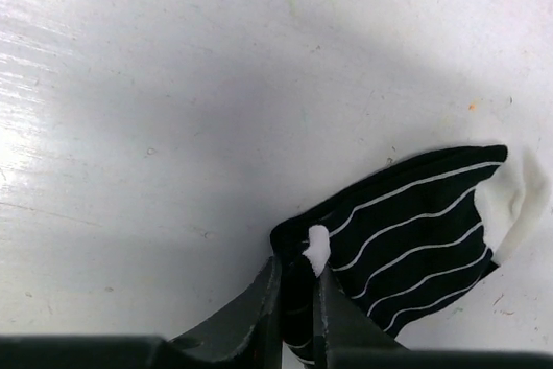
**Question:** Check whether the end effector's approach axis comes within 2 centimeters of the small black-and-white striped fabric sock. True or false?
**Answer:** false

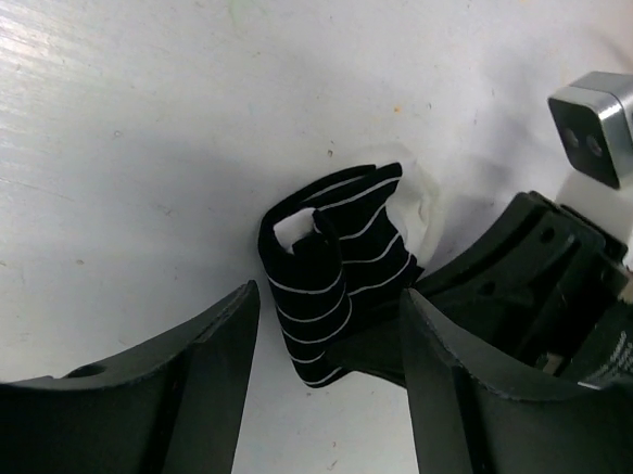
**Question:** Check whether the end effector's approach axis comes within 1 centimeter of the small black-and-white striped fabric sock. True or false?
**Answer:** false

